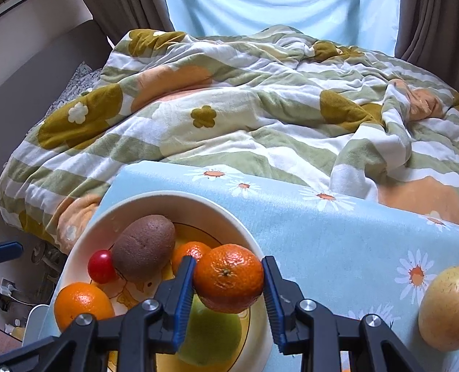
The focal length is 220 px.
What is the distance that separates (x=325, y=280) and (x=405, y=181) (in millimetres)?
381

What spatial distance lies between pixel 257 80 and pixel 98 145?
1.685 feet

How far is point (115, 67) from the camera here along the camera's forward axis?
727mm

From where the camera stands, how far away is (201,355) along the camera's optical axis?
0.106 meters

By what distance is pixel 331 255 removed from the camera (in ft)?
0.564

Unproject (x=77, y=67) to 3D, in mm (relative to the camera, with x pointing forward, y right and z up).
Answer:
(900, -835, 689)

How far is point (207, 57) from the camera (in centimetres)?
61.6

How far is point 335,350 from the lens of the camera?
49mm

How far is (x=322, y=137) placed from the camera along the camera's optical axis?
1.636ft

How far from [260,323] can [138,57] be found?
3.101 feet

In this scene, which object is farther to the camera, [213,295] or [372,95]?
[372,95]

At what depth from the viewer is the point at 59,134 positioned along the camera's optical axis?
0.574 meters

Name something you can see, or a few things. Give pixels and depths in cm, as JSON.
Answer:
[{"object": "green fruit", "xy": [215, 337], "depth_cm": 11.2}, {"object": "mandarin", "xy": [227, 278], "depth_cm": 9.7}, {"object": "bowl", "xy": [167, 202], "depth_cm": 19.3}]

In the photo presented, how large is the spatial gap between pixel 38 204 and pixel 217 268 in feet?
2.396

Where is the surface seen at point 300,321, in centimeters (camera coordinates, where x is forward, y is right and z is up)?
(6.9, 2.7, -5.0)

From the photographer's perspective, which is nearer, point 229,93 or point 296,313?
point 296,313

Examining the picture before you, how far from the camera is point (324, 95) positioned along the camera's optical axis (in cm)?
50.2
